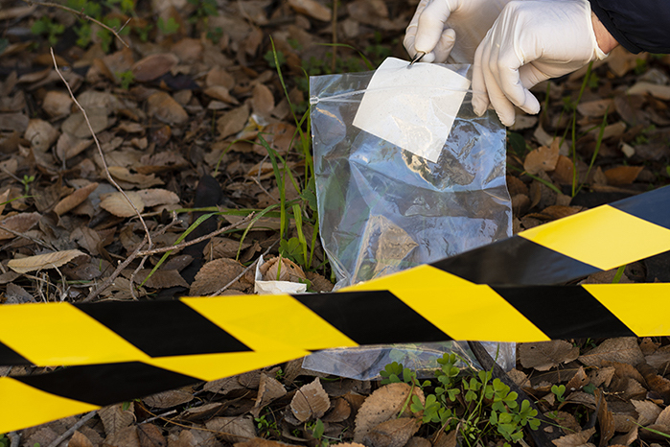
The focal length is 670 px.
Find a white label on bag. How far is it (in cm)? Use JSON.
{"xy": [412, 105], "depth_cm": 59.4}
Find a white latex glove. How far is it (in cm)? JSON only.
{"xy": [531, 53], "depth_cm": 59.0}
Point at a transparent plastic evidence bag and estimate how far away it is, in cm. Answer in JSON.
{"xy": [404, 188], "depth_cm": 59.1}
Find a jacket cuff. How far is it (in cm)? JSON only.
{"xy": [612, 25], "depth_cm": 60.4}
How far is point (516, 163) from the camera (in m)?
0.748
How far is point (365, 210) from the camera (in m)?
0.581
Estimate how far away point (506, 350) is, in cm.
54.9
